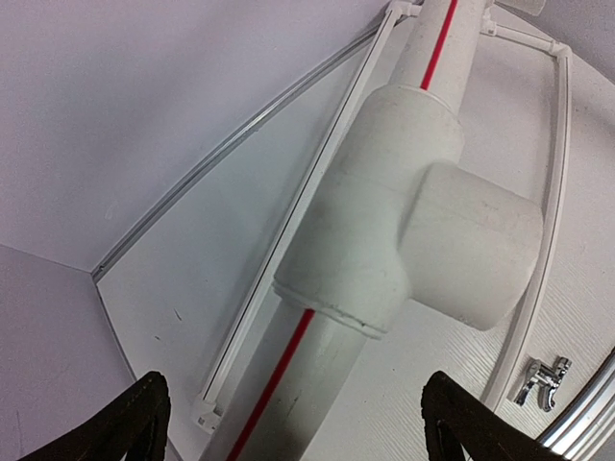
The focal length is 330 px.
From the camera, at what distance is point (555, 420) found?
0.305 meters

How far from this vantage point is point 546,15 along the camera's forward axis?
0.473m

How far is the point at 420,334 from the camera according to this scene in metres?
0.410

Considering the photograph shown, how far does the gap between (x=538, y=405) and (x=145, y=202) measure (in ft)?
2.518

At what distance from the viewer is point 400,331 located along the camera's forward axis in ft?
1.376

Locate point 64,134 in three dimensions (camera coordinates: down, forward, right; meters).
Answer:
(-0.139, 0.405, -0.363)

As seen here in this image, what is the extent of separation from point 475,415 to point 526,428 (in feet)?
1.444

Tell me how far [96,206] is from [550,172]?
2.627 ft

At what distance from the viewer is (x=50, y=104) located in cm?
35.5

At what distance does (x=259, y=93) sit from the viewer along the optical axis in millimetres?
597

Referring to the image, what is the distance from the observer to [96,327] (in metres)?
0.535

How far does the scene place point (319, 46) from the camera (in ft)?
1.931

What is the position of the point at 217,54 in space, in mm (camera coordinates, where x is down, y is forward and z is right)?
(-281, 479, -134)

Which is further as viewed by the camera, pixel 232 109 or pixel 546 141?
pixel 232 109

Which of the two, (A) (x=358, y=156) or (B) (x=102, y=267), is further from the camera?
(B) (x=102, y=267)

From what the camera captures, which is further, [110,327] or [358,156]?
[110,327]

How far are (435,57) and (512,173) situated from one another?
0.455m

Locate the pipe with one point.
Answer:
(289, 369)
